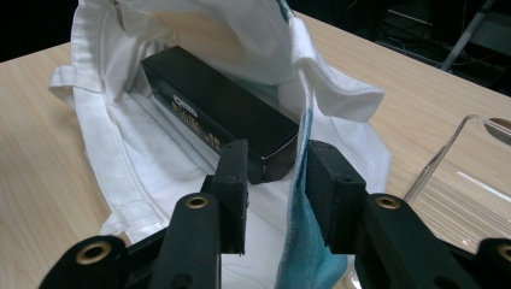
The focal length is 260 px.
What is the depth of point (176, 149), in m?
0.248
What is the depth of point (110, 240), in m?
0.060
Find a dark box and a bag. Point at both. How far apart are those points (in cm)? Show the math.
Dark box: pixel (224, 113), depth ≈ 22.9 cm
Bag: pixel (151, 160), depth ≈ 23.9 cm
Difference in the image plane ≈ 8.0 cm
Depth difference = 23.9 − 22.9 = 1.0 cm
Distance = √(difference in the image plane² + depth difference²) = √(8.0² + 1.0²) = 8.1 cm
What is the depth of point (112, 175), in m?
0.214
